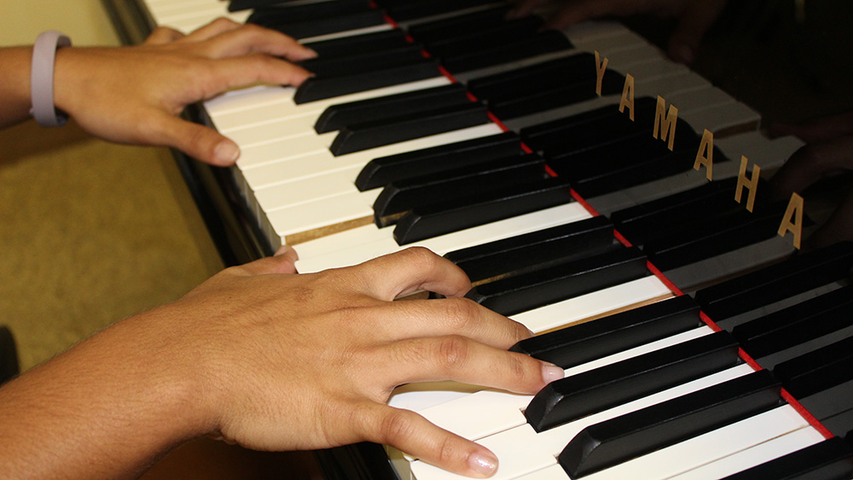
Which one is more in the foreground, the black piano key at (669, 424) or the purple wristband at (46, 79)?
The black piano key

Ignore everything else; how wide is the purple wristband at (46, 79)?
1.4 centimeters

How long does the black piano key at (669, 424) measure from end to end?
9.3 centimeters

